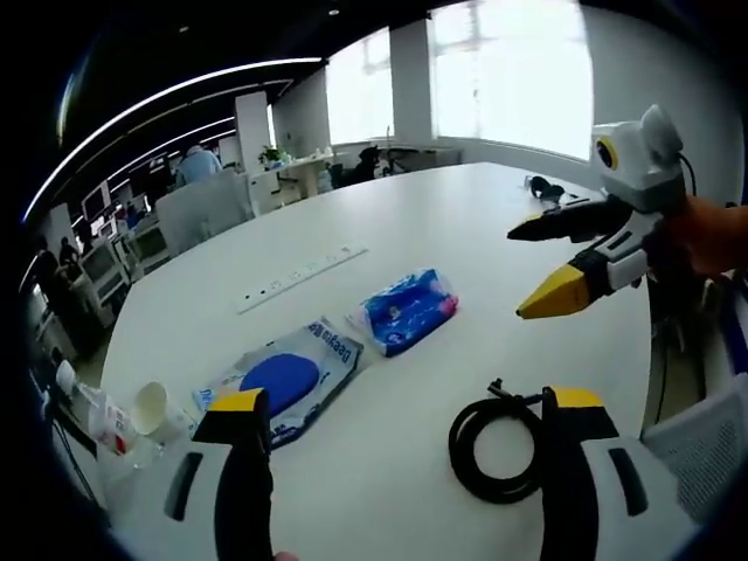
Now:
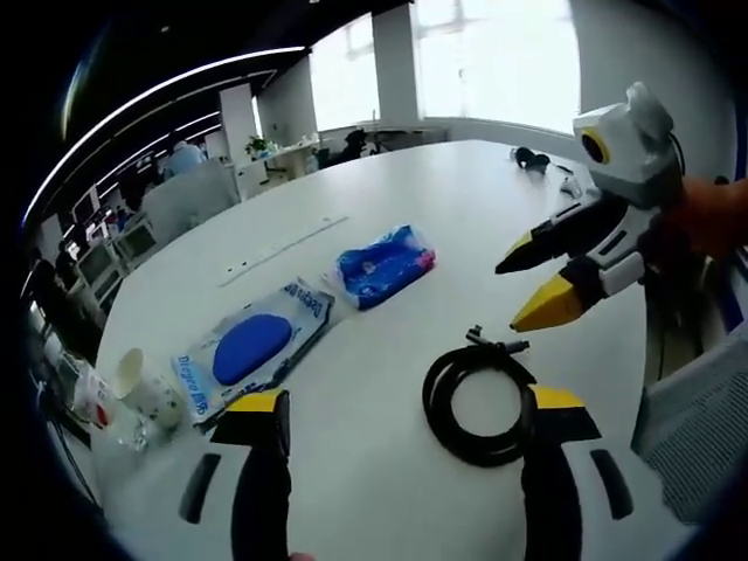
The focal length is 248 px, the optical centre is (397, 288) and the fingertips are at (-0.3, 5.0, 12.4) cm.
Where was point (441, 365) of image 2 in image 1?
[465, 414]
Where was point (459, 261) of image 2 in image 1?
[480, 305]
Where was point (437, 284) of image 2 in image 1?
[460, 331]
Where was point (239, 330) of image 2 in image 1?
[263, 368]
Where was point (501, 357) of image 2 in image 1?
[519, 407]
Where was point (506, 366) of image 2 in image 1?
[522, 415]
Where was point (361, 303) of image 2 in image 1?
[388, 350]
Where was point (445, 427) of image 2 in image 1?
[468, 471]
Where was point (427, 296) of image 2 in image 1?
[450, 344]
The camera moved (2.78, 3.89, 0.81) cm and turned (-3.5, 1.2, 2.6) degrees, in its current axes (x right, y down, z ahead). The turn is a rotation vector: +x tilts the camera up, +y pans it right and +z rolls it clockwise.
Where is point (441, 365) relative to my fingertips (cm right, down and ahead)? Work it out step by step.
Match in image 1: (465, 414)
Lens distortion: too large to triangulate
Depth by eye ≈ 21.2 cm
Right of the camera ≈ 3.9 cm
Down from the camera ≈ 6.9 cm
Offset = (right, down, depth) − fingertips = (3.9, 6.9, 21.2) − (-0.3, 5.0, 12.4) = (4.2, 1.9, 8.8) cm
Between the fingers? no
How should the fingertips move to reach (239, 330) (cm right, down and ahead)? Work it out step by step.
Match in image 1: (263, 368)
Lens distortion: too large to triangulate
Depth by eye ≈ 25.4 cm
Right of the camera ≈ -19.3 cm
Down from the camera ≈ 5.1 cm
Offset = (right, down, depth) − fingertips = (-19.3, 5.1, 25.4) − (-0.3, 5.0, 12.4) = (-19.0, 0.1, 13.0) cm
Between the fingers? no
